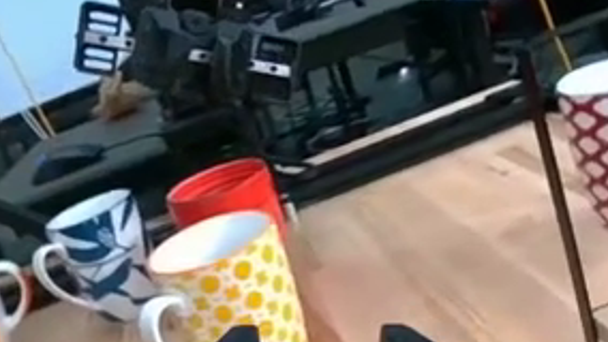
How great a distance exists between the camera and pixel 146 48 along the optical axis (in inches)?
21.32

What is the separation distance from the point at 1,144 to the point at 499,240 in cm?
250.5

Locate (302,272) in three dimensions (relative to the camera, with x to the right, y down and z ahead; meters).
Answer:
(-0.002, 0.088, 0.595)

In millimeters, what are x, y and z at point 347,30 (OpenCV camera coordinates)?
(59, -194, 1000)

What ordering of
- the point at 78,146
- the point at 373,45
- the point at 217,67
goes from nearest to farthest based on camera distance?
the point at 217,67 < the point at 373,45 < the point at 78,146

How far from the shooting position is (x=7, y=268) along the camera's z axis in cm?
61.9

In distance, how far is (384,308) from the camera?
0.491 m

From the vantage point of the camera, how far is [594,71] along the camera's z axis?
1.641 feet

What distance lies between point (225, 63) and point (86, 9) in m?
0.119

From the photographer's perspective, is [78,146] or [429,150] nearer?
[429,150]

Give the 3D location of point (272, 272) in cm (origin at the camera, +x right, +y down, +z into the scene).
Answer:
(-2.0, 6.3, 42.8)

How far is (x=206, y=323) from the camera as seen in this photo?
0.414 m

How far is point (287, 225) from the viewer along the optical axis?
71.5cm

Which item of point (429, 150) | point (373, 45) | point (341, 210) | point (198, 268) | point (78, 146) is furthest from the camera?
point (78, 146)

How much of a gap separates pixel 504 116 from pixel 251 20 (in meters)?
0.321

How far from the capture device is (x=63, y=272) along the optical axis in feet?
2.000

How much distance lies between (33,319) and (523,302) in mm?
488

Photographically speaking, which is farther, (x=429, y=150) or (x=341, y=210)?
(x=429, y=150)

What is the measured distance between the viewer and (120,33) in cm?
56.3

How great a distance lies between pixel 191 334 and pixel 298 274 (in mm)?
185

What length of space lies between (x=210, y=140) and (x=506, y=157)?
29.6cm

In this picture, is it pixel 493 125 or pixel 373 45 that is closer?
pixel 493 125

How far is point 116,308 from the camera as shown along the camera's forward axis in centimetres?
61.0
